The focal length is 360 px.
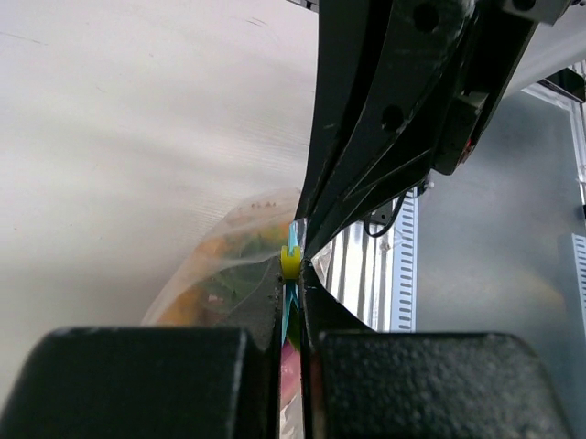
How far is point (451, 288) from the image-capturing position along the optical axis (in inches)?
20.34

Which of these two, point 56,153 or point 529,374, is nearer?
point 529,374

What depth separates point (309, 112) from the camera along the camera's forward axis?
0.516 metres

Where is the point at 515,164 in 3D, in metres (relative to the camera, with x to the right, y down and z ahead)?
(0.396, -0.105, 0.639)

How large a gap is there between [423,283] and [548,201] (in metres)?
0.334

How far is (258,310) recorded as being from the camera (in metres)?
0.091

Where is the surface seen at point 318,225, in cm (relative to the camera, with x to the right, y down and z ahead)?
(1.0, 0.1, 16.9)

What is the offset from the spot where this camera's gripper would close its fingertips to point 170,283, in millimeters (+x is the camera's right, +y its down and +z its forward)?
(-133, 48, 235)

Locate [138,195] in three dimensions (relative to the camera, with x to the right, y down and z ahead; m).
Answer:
(-0.179, -0.031, 0.405)

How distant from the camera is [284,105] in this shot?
50.4 centimetres

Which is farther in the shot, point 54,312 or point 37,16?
point 37,16

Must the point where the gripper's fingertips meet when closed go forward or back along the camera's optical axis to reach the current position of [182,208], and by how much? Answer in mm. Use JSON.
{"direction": "forward", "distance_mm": 269}

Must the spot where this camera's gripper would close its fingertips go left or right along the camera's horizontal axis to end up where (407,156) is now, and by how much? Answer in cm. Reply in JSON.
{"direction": "right", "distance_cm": 5.3}

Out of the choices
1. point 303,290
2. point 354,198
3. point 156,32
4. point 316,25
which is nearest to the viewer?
point 303,290

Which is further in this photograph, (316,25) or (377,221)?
(316,25)

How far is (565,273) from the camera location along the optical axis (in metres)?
0.609

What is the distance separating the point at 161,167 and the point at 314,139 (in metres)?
0.316

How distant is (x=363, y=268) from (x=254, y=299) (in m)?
0.392

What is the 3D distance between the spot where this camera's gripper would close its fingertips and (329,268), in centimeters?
31.6

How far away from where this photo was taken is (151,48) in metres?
0.459

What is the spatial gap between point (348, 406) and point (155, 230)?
15.95 inches

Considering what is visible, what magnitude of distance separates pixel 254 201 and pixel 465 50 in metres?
0.340

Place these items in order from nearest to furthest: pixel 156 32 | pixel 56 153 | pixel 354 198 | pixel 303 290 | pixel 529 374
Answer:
pixel 529 374 < pixel 303 290 < pixel 354 198 < pixel 56 153 < pixel 156 32

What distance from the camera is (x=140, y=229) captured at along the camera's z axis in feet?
1.300

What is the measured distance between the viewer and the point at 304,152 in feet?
1.626

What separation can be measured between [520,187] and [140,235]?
619 millimetres

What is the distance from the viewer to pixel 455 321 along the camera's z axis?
504 millimetres
